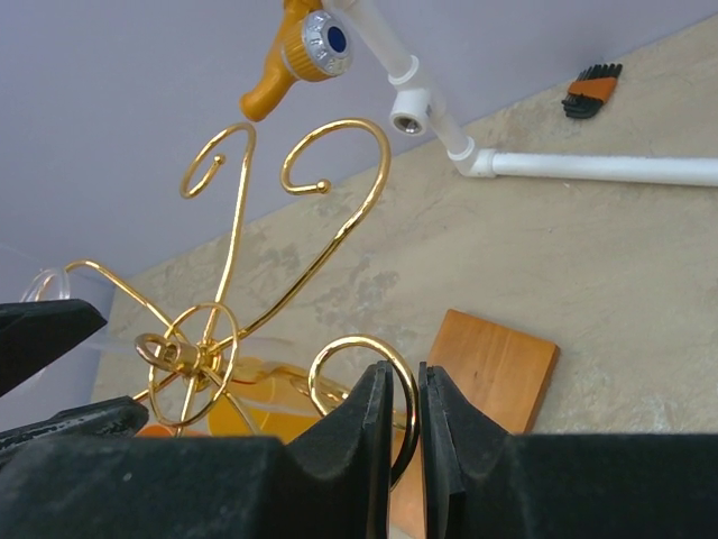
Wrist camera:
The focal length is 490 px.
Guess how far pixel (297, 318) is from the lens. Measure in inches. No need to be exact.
26 inches
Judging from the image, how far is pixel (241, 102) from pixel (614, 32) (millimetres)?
422 millimetres
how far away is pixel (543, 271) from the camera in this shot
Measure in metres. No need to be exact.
0.48 metres
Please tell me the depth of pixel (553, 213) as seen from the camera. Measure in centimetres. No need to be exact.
50 centimetres
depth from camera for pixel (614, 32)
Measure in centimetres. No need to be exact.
51 centimetres
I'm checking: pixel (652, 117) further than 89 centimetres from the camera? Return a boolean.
False
